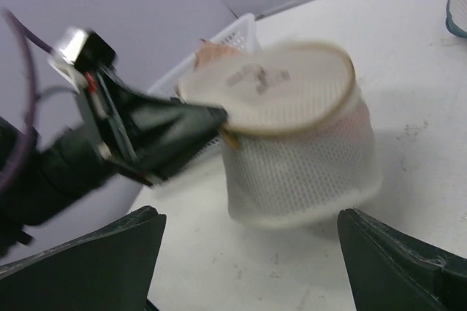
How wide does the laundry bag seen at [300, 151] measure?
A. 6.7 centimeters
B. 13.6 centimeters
B.
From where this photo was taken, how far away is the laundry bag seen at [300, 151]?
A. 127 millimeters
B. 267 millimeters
B.
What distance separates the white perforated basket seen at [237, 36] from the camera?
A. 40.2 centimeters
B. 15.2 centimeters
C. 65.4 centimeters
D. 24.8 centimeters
C.
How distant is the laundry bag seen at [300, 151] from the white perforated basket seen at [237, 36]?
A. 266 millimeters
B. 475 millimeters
B.
